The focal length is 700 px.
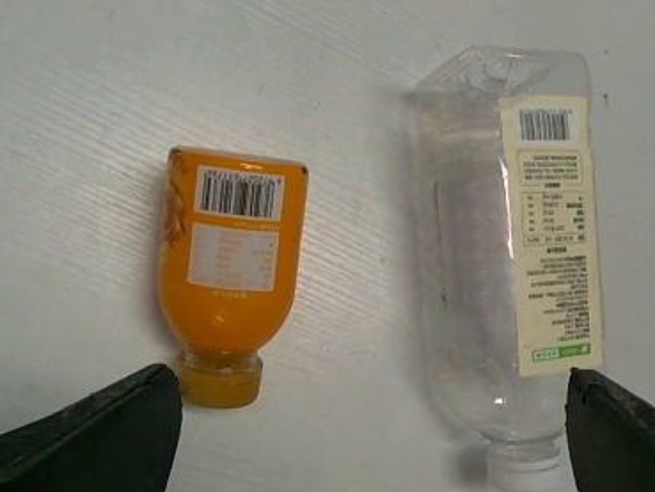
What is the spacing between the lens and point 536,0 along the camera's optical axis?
0.440m

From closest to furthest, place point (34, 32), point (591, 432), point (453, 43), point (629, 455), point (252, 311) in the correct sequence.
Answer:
point (629, 455) < point (591, 432) < point (252, 311) < point (34, 32) < point (453, 43)

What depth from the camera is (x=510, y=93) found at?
33.7 cm

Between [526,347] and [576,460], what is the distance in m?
0.200

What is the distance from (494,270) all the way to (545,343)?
1.72 inches

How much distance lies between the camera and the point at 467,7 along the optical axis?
0.423 meters

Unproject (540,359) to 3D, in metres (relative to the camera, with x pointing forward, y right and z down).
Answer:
(0.330, 0.104, 0.055)

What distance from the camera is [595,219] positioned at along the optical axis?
343mm

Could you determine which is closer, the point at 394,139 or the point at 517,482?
the point at 517,482

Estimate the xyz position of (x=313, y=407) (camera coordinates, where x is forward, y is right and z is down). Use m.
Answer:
(0.374, -0.007, 0.087)

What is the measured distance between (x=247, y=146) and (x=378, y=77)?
3.43 inches

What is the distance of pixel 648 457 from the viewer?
0.093 m

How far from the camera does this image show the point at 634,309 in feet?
1.460

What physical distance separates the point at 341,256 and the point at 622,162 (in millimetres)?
207

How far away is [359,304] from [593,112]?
20.5cm

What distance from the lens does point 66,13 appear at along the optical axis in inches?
13.95

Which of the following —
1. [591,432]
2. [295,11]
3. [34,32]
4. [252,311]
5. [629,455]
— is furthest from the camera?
[295,11]

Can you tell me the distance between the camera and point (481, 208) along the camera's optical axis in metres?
0.342

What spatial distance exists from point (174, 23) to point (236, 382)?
18.4 cm

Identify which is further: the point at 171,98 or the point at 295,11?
the point at 295,11

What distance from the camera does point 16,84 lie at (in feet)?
1.131

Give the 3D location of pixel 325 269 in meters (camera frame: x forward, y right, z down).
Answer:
(0.383, 0.000, 0.013)

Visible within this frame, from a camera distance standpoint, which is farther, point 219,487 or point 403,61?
point 403,61
